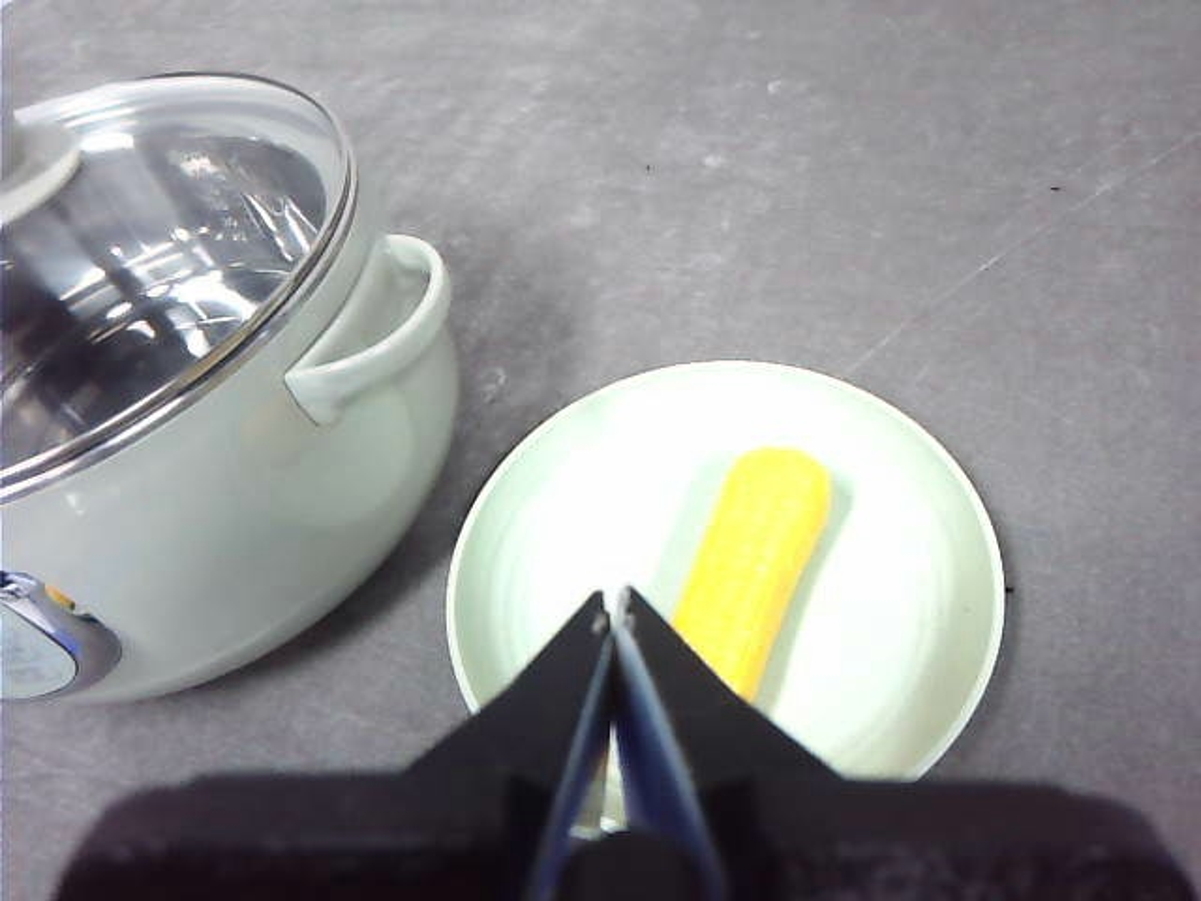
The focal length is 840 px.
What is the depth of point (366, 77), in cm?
66.0
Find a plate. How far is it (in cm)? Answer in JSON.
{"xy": [563, 507], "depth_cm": 35.8}
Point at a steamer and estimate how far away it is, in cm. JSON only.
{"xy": [207, 413], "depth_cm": 25.2}
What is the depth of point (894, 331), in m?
0.401
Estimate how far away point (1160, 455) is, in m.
0.335
